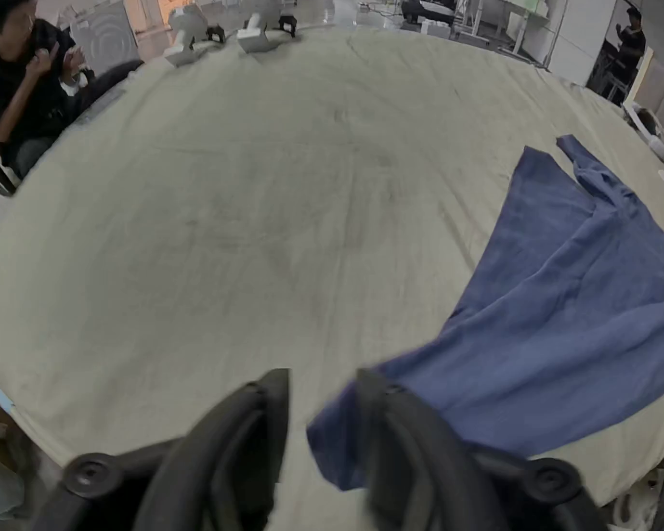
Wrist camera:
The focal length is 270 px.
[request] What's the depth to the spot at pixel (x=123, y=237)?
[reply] Depth: 23.3 cm.
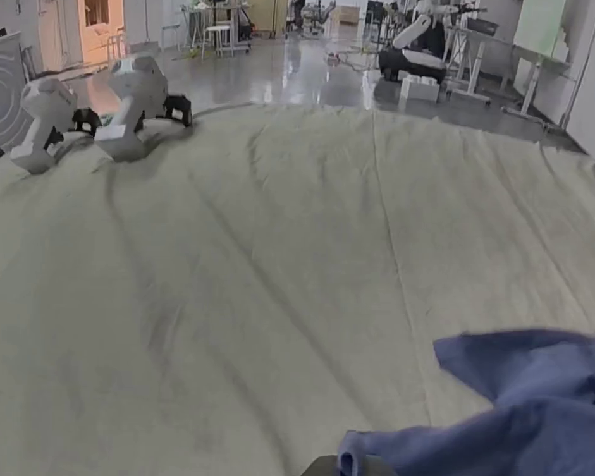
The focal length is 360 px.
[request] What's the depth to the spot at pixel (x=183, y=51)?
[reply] Depth: 534.6 cm.
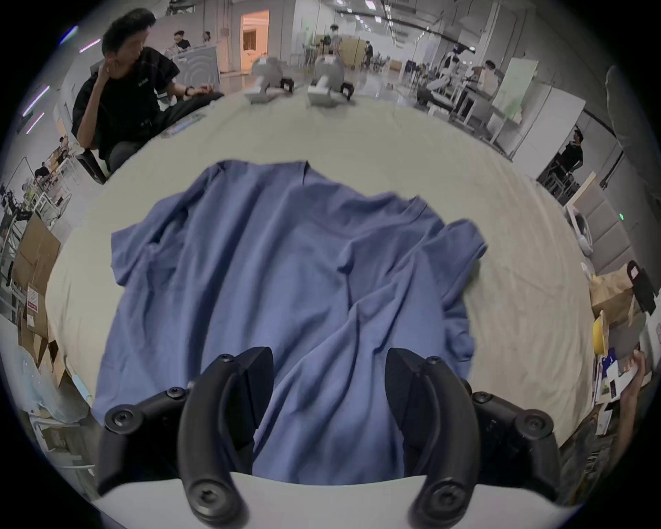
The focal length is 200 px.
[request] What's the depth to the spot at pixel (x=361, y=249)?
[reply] Depth: 18.0 cm.
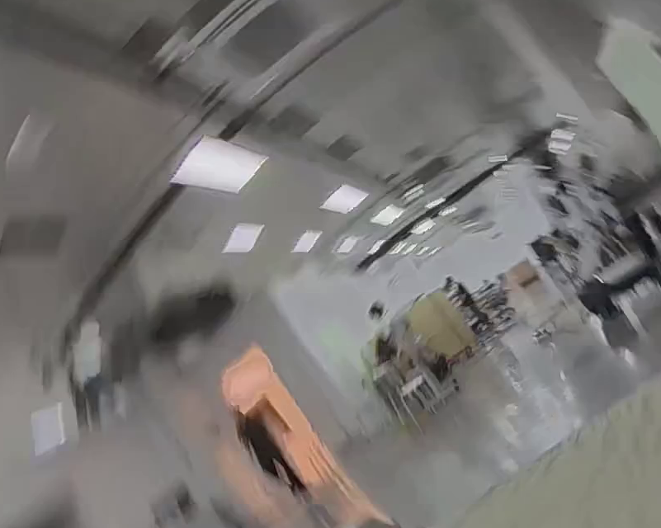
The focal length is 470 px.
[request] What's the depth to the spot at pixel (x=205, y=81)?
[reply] Depth: 343.1 cm.
